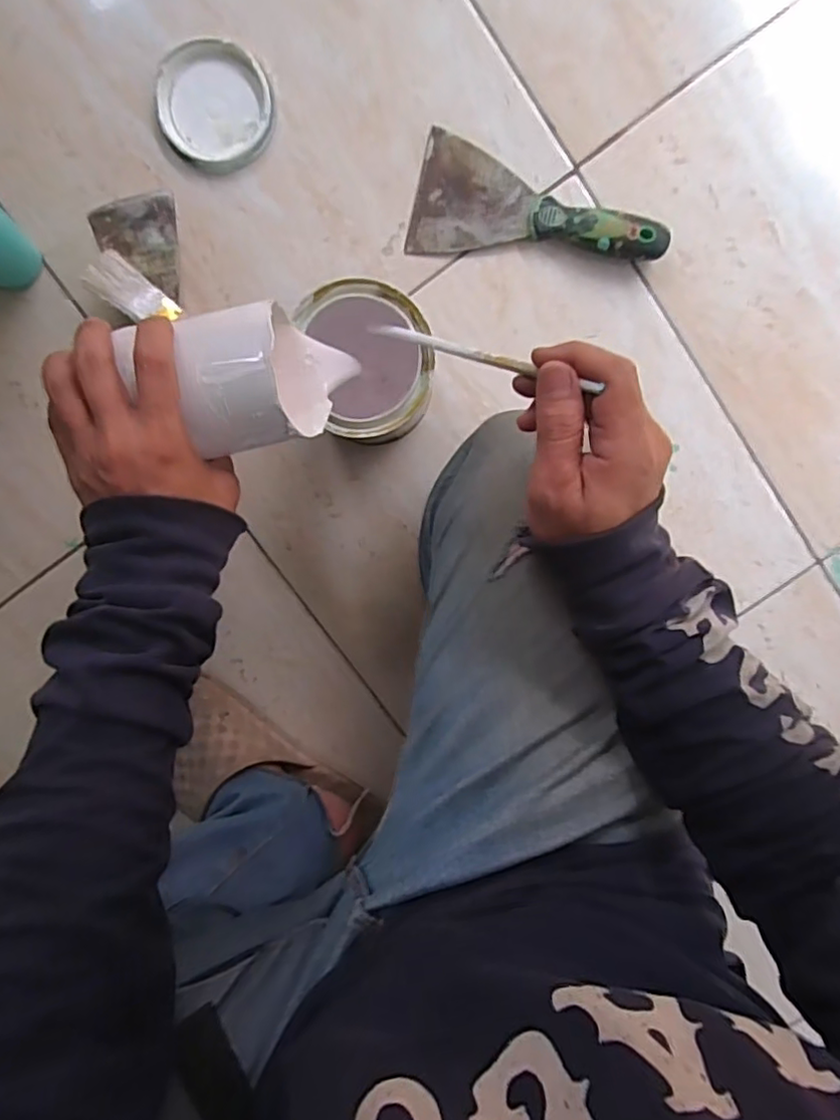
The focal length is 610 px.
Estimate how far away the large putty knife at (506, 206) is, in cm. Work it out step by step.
Edge pixels: (417, 189), (670, 245)
True size across the view ≈ 20.6 cm
Size in pixels = sqrt((670 - 417)^2 + (245 - 189)^2) = 259 px
Depth = focal length * true size / size in pixels = 610 * 20.6 / 259 = 48.5 cm
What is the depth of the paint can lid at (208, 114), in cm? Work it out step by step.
Edge pixels: (216, 38), (216, 175)
True size across the view ≈ 10.8 cm
Size in pixels = 175 - 38 = 137 px
Depth = focal length * true size / size in pixels = 610 * 10.8 / 137 = 48.1 cm
